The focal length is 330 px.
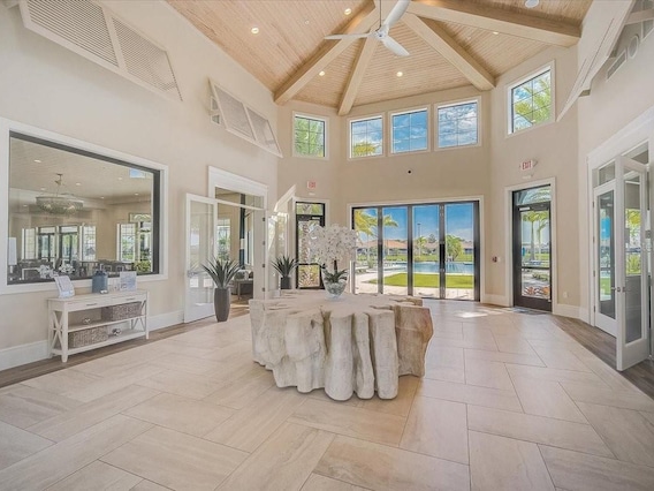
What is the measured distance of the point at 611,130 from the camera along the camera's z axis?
4.55 meters

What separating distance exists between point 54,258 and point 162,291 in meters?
1.58

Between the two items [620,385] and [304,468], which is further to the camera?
[620,385]

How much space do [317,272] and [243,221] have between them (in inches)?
93.6

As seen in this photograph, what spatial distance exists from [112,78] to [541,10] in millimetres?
6703

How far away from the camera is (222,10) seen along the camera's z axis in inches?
211

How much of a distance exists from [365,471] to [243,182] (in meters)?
6.19

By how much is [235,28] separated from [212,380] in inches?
230

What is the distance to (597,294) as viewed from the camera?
5222mm

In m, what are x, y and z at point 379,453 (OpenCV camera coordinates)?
(0.31, 1.24, 1.96)

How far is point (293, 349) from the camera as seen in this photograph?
2713 mm

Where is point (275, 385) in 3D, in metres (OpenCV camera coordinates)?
(-0.47, 1.27, 2.97)

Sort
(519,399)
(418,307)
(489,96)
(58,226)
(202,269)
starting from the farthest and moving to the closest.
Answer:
1. (489,96)
2. (202,269)
3. (58,226)
4. (418,307)
5. (519,399)

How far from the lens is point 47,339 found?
12.0 ft

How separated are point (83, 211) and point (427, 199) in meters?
6.86

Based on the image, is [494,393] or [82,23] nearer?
[494,393]

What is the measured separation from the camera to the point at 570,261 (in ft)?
19.6

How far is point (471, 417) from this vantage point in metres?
2.38

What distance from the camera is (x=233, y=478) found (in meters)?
1.74

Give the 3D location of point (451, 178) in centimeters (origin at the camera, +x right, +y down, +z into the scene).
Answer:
(300, -162, 793)

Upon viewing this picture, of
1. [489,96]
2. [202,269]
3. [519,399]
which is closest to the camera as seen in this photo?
[519,399]

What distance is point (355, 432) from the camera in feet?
7.19

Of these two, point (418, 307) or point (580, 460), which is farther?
point (418, 307)
